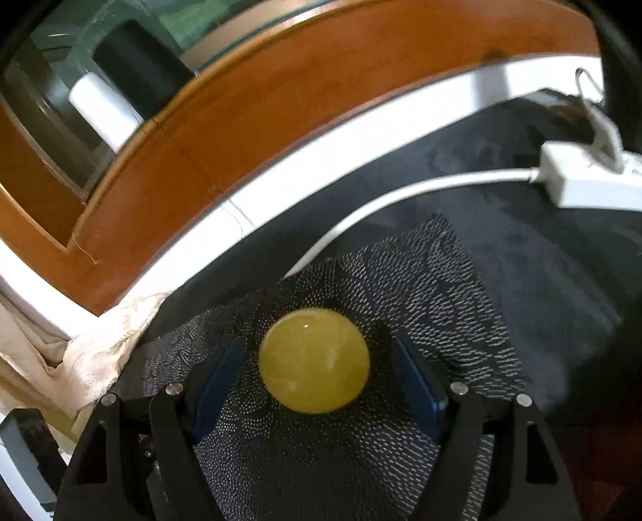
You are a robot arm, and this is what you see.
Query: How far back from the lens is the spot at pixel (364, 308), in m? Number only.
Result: 0.15
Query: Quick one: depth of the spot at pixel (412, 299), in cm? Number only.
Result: 14
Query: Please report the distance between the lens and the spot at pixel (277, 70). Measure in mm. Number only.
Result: 163
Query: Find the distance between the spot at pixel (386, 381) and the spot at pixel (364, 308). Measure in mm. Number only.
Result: 47
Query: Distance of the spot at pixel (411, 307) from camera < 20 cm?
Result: yes
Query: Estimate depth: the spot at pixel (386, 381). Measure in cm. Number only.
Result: 12
